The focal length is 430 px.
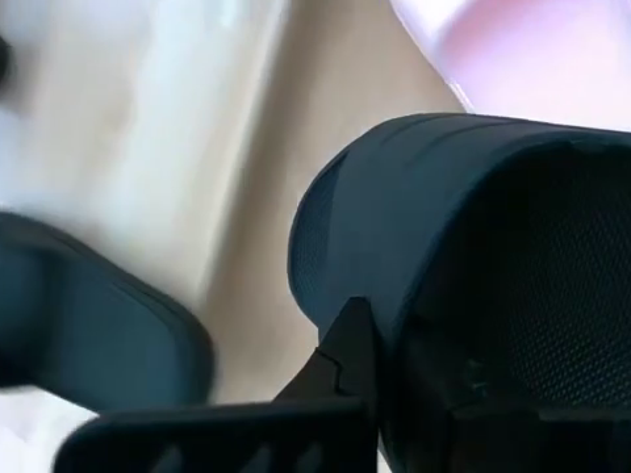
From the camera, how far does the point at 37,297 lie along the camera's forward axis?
272 millimetres

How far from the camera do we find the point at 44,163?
395 mm

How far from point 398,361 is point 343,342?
13mm

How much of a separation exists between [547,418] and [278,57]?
0.304 meters

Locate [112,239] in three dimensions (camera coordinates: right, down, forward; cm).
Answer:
(-16.2, 0.3, 35.0)

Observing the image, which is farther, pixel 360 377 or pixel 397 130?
pixel 397 130

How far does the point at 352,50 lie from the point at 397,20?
0.110ft

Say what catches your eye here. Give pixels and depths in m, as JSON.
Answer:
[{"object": "black slide", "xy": [512, 263], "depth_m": 0.139}]

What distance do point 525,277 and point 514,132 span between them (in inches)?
2.65

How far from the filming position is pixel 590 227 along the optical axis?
12.9 centimetres

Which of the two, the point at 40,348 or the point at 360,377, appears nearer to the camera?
the point at 360,377

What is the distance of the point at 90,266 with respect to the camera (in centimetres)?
27.4

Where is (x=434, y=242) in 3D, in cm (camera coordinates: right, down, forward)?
(2.3, 0.1, 7.9)

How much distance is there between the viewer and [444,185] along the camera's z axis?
8.5 cm

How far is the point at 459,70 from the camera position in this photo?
0.252 m

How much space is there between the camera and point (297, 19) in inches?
11.63

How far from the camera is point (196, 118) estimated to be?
32.0 centimetres

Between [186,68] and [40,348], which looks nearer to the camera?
[40,348]
